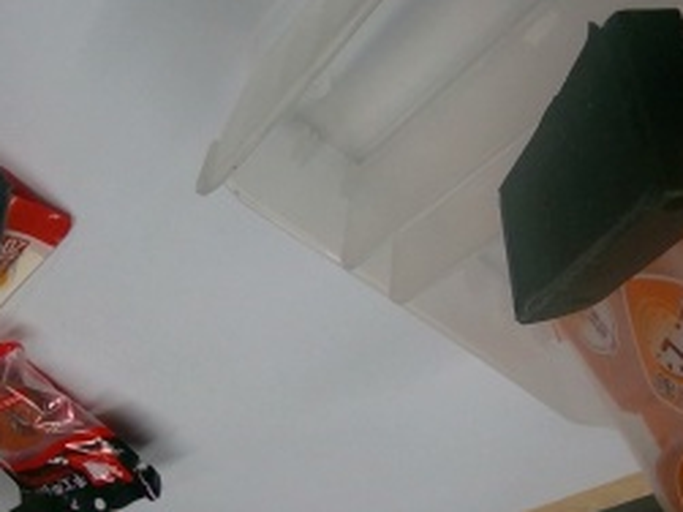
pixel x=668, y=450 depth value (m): 0.219
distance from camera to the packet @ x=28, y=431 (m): 0.360
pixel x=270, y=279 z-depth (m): 0.291
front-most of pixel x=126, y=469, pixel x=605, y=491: pixel x=126, y=469
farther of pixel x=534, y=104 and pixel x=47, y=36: pixel x=47, y=36
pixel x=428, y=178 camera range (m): 0.195
